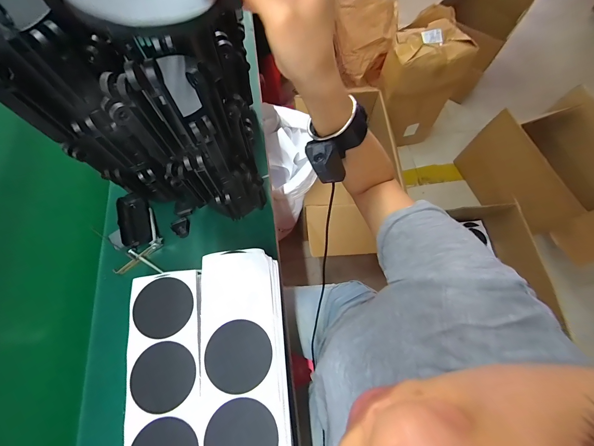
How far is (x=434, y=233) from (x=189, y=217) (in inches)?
18.54

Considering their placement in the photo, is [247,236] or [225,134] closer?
[225,134]

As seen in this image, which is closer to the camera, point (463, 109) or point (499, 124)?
point (499, 124)

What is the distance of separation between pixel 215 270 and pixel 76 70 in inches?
11.83

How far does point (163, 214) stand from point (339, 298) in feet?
1.41

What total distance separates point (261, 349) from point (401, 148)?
135.2cm

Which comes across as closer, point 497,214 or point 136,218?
point 136,218

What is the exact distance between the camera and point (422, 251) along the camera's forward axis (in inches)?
9.31

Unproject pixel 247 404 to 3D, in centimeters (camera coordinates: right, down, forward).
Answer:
(-6.7, 24.8, 37.1)

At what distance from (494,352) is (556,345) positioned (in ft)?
0.13

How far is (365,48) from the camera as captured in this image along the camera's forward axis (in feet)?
3.94

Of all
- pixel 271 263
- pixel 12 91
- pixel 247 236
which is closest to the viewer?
pixel 12 91

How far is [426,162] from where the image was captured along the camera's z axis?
147.0cm

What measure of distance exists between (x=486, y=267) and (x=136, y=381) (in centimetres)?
47.5

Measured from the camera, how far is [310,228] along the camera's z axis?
976 mm

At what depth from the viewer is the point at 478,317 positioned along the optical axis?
0.623 feet

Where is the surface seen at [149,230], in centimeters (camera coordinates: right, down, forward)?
(-29.2, 1.5, 53.8)

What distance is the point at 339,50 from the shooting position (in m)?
1.26

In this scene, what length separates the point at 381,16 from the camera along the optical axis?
1.11m

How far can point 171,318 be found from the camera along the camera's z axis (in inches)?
17.33

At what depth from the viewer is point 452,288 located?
8.02 inches

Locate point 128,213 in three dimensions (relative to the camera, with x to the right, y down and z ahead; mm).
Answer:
(-345, -19, 557)

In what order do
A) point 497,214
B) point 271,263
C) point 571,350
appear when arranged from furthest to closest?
1. point 497,214
2. point 271,263
3. point 571,350
